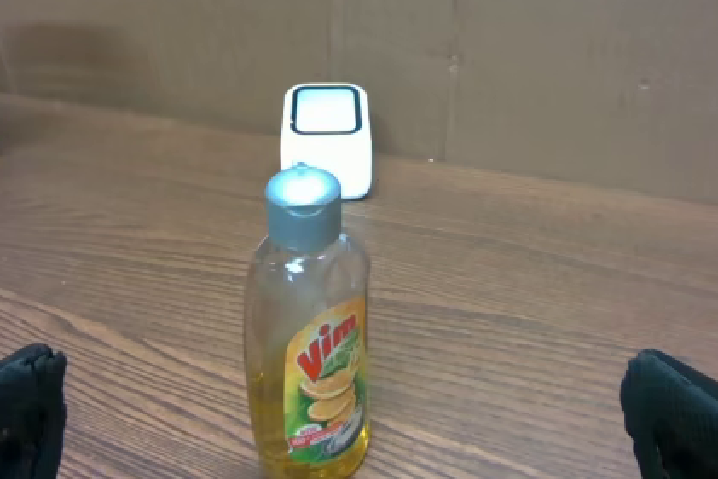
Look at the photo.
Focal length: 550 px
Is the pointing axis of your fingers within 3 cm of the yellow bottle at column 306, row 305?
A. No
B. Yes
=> A. No
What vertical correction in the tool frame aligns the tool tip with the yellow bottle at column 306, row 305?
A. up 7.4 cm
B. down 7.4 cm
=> B. down 7.4 cm
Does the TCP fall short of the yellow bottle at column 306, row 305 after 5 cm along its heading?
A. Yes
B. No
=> A. Yes
